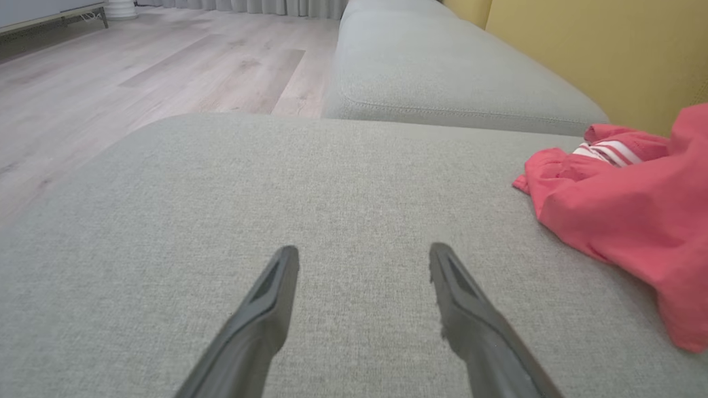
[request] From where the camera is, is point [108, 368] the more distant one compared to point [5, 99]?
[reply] no
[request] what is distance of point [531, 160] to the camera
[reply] 29.1 cm
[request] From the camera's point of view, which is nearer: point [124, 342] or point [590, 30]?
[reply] point [124, 342]
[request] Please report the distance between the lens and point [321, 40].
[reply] 257.3 cm
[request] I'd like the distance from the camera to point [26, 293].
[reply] 19.1 cm
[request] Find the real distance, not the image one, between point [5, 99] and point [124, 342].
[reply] 181.1 cm
